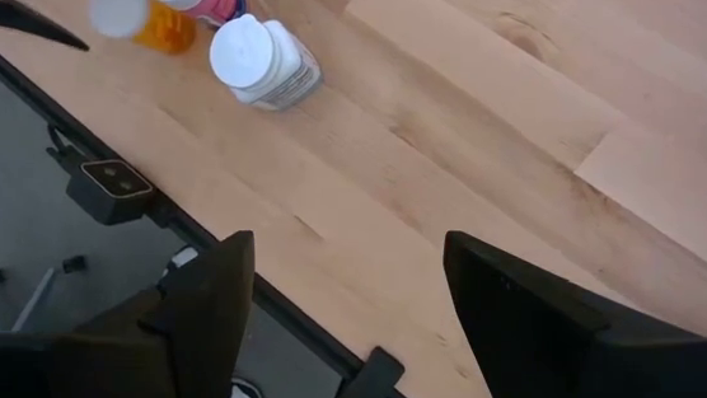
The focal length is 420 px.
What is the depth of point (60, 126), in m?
0.37
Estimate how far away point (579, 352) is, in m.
0.06
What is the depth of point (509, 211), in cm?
27.7
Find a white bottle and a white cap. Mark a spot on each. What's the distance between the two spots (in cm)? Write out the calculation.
White bottle: at (262, 62), depth ≈ 22.9 cm
White cap: at (243, 47), depth ≈ 23.1 cm
Difference across the image ≈ 1.4 cm
Depth difference = 23.1 - 22.9 = 0.2 cm
Distance = √(difference across the image² + depth difference²) = √(1.4² + 0.2²) = 1.4 cm
